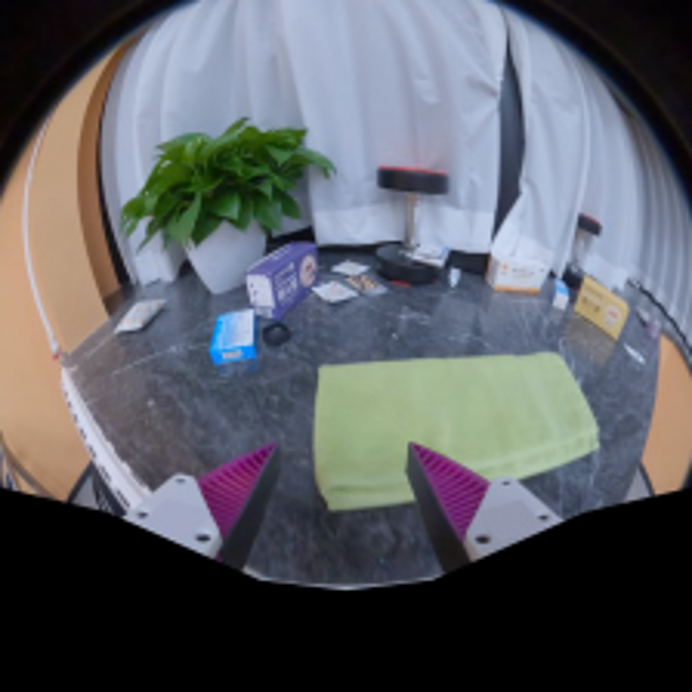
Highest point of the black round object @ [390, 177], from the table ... 25.8 cm.
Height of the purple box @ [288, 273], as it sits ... 9.5 cm.
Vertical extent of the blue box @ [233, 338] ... 2.8 cm.
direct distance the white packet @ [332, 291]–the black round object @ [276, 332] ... 16.7 cm.
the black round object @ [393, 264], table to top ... 5.6 cm.
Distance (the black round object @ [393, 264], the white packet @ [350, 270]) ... 11.9 cm.
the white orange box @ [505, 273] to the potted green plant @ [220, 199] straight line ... 64.7 cm.
